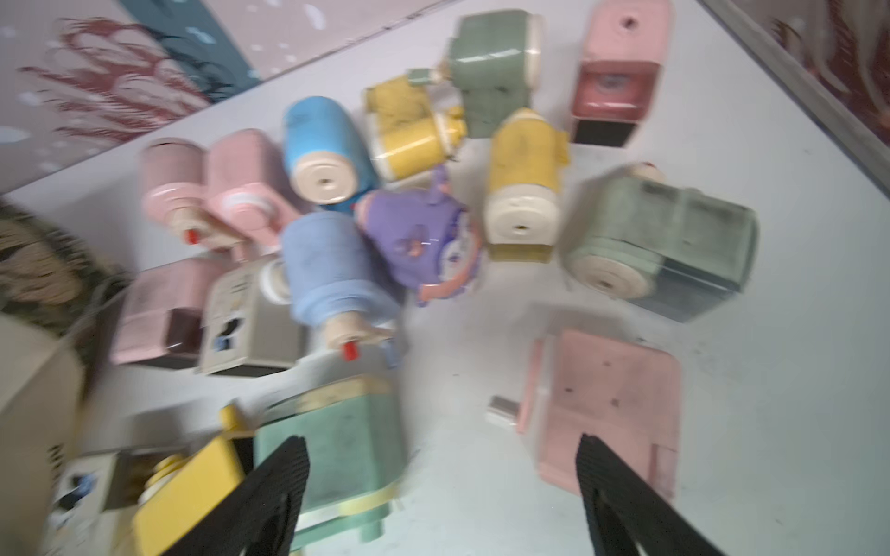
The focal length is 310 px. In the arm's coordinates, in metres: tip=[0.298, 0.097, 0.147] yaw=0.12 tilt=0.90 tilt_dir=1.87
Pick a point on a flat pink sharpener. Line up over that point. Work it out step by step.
Flat pink sharpener: at (612, 409)
Spot straight below the gripper: (485, 437)
Error right in the image ≈ 0.070 m
Error up in the image ≈ 0.016 m
Image right, in the arm's axes = (cos(yaw), sin(yaw)) = (cos(0.12), sin(0.12)) = (0.993, 0.120)
Image up, in the arm's axes = (-sin(yaw), cos(yaw)) = (-0.120, 0.993)
Move = error right · image right + error up · image up = 0.070 · (0.993, 0.120) + 0.016 · (-0.120, 0.993) = (0.068, 0.024) m
New position = tip + move = (0.298, 0.097) + (0.068, 0.024) = (0.366, 0.121) m
Distance to move = √(0.068² + 0.024²) = 0.072 m
Already lined up (within 0.02 m)? 0.072 ≥ 0.02, so no
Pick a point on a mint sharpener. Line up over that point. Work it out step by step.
Mint sharpener: at (337, 447)
Spot straight below the gripper: (485, 437)
Error right in the image ≈ -0.082 m
Error up in the image ≈ -0.005 m
Image right, in the arm's axes = (cos(yaw), sin(yaw)) = (cos(0.12), sin(0.12)) = (0.993, 0.120)
Image up, in the arm's axes = (-sin(yaw), cos(yaw)) = (-0.120, 0.993)
Move = error right · image right + error up · image up = -0.082 · (0.993, 0.120) + (-0.005) · (-0.120, 0.993) = (-0.081, -0.015) m
New position = tip + move = (0.298, 0.097) + (-0.081, -0.015) = (0.217, 0.082) m
Distance to move = √((-0.081)² + (-0.015)²) = 0.082 m
Already lined up (within 0.02 m)? 0.082 ≥ 0.02, so no
